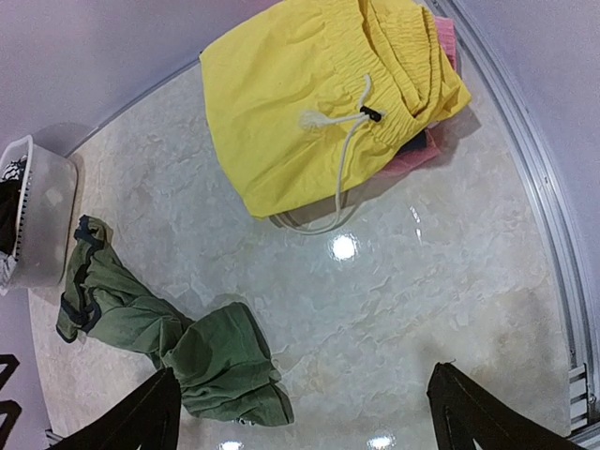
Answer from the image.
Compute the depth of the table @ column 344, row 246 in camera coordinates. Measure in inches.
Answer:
The camera is 15 in from the table @ column 344, row 246.
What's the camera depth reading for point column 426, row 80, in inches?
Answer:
Around 11 in.
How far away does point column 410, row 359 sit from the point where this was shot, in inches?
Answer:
About 13 in.
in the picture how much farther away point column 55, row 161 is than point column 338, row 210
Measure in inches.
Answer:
Roughly 8 in farther from the camera.
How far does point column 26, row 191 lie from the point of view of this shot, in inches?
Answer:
18 in.
